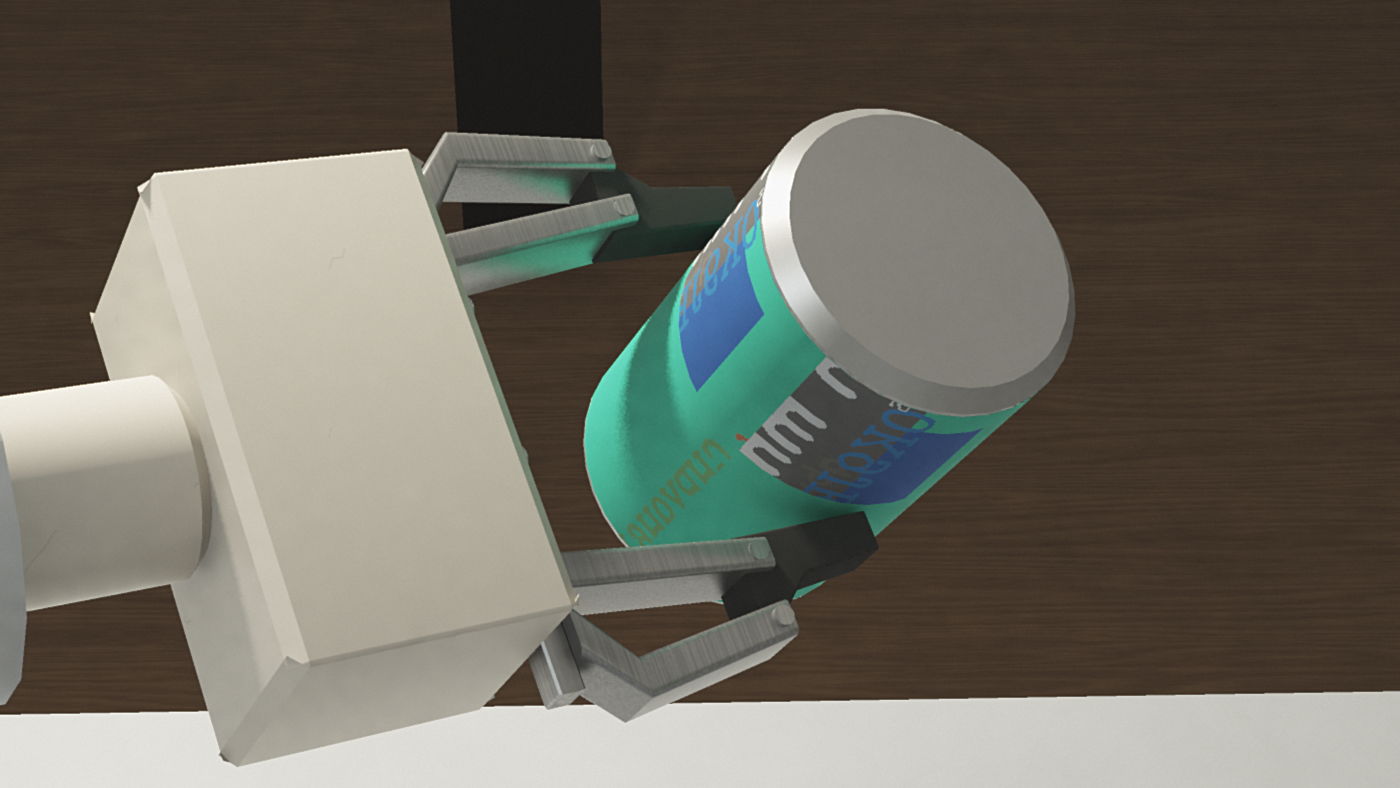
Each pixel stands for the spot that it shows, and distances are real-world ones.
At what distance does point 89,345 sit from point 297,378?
1799mm

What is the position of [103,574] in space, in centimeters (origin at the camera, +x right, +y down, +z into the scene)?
(-11.0, 3.3, 41.9)

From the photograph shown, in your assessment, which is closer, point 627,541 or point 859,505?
point 859,505

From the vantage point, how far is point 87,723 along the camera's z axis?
0.689 meters

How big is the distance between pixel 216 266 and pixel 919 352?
0.140 metres

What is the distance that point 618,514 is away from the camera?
531 millimetres

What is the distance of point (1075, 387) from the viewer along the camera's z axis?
6.911 feet

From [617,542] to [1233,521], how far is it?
0.525 meters

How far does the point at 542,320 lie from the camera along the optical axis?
219.7 cm

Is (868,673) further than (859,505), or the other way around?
(868,673)

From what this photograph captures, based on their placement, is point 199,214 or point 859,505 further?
point 859,505

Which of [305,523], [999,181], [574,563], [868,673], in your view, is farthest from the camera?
[868,673]

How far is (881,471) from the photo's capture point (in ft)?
1.577

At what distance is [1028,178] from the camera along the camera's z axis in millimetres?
2438

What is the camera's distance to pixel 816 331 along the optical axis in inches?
17.88

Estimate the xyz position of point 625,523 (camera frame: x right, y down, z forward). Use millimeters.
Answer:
(-17, 30, 531)

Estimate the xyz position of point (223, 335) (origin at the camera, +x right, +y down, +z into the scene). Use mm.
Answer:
(-89, -11, 427)

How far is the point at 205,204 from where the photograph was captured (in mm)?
439

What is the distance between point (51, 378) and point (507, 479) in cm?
176.4

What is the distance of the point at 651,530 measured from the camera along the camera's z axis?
0.525 metres

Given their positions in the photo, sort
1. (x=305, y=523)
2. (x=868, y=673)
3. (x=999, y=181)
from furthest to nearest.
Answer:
(x=868, y=673), (x=999, y=181), (x=305, y=523)

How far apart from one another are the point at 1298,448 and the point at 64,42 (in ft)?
5.010

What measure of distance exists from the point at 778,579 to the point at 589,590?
0.043m
